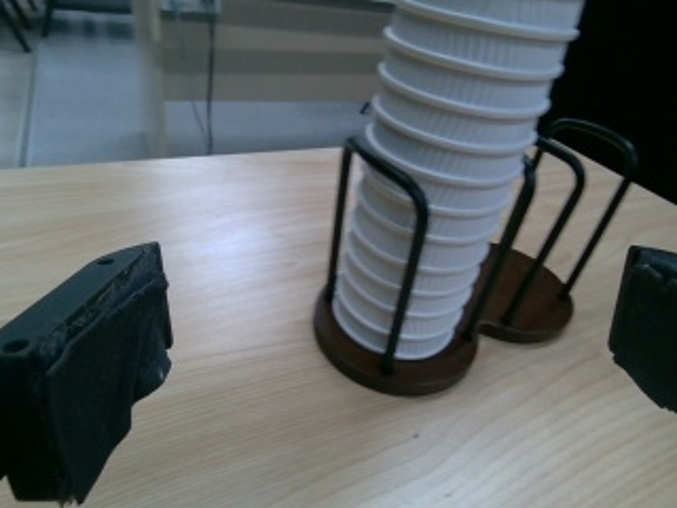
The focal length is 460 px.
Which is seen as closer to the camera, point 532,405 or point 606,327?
point 532,405

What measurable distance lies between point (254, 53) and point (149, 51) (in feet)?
1.067

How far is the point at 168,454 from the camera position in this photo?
21.3cm

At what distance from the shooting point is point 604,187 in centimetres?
56.6

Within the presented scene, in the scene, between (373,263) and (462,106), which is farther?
(373,263)

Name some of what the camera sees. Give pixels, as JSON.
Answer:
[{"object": "dark two-ring wire cup holder", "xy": [403, 375]}]

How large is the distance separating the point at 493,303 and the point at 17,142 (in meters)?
1.999

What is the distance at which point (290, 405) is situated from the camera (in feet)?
0.804

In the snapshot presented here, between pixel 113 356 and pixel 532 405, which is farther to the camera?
pixel 532 405

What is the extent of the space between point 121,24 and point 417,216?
3.989 metres

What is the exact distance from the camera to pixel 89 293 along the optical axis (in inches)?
2.65

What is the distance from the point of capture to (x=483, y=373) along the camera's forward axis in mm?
285

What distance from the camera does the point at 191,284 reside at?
30.9 cm

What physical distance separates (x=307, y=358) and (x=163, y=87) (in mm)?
1382

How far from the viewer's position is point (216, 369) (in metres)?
0.256

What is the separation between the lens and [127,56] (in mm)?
2807

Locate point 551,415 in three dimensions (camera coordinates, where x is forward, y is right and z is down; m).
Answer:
(0.266, 0.124, 0.095)

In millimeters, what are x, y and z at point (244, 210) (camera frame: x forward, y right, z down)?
(393, -81, -37)
